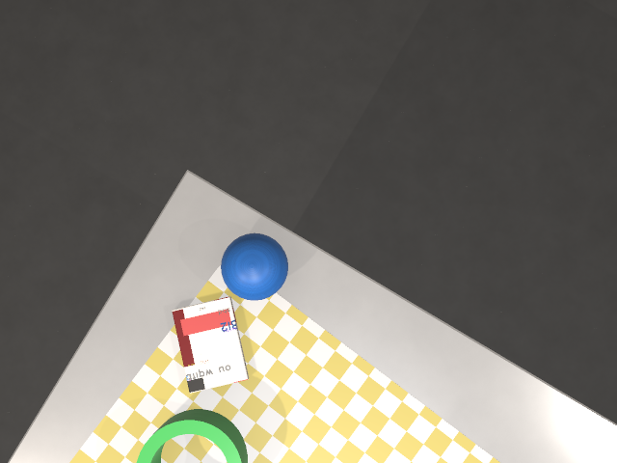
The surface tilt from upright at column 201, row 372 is 90 deg.
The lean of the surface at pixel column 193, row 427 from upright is 90 deg.
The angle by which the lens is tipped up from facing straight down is 4 deg.
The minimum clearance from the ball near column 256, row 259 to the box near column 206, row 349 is 1.4 cm.
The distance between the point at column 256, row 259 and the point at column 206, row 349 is 11.9 cm.
